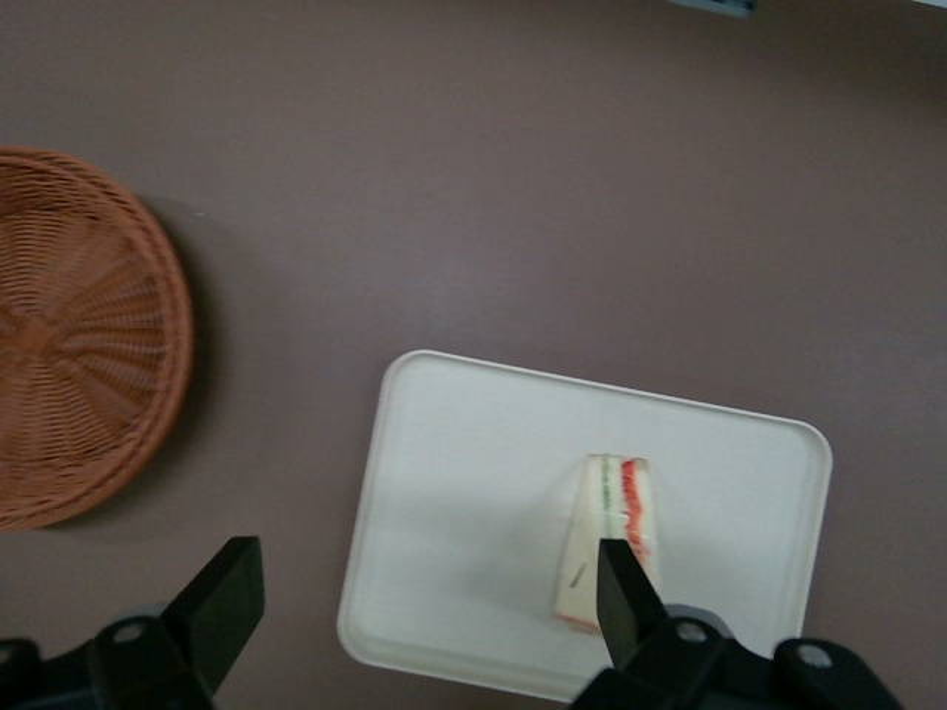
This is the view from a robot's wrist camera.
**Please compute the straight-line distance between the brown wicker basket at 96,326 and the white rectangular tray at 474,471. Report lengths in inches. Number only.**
13.2

